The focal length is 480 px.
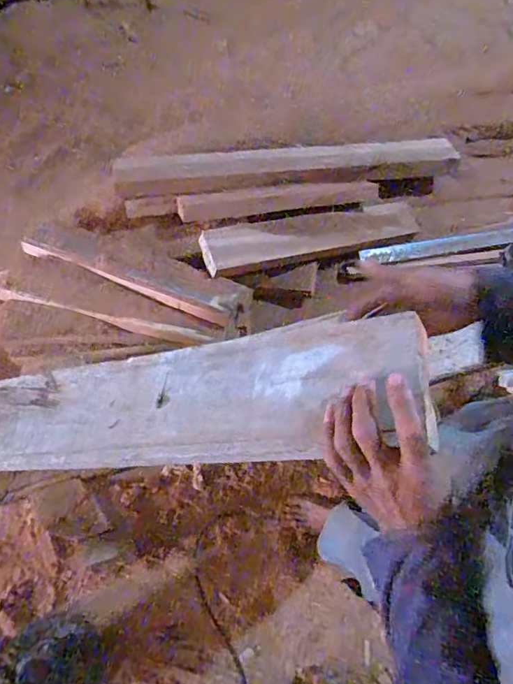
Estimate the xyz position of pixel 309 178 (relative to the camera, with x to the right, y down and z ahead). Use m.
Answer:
(0.153, -0.474, 1.392)

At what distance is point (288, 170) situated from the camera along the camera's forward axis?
1.401 m

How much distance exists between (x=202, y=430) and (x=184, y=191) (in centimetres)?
108.5

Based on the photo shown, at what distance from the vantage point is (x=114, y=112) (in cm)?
165.8

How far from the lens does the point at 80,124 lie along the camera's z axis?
1668 millimetres

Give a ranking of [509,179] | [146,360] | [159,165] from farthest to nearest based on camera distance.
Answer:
[509,179], [159,165], [146,360]

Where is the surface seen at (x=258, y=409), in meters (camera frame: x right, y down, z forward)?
(0.002, 0.063, 0.443)

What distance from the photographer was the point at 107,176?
151.7 cm

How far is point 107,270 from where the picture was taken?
50.29 inches

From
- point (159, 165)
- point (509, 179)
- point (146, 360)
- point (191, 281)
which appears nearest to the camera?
point (146, 360)

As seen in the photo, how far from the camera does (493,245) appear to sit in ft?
4.764

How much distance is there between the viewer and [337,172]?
140.7 centimetres

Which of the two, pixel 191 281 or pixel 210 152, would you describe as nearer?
pixel 191 281

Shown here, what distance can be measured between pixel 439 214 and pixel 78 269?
1129 millimetres

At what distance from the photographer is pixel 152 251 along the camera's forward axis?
128.8 centimetres

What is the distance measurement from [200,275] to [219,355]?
30.24 inches

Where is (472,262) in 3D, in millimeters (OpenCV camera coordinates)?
(652, -240, 1439)

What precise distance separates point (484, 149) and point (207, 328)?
1089mm

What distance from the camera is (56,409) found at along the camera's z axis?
22.90 inches

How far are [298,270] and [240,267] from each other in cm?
19.1

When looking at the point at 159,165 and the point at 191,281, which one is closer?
the point at 191,281

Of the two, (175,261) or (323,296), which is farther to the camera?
(323,296)

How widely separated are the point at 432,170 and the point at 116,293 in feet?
3.325
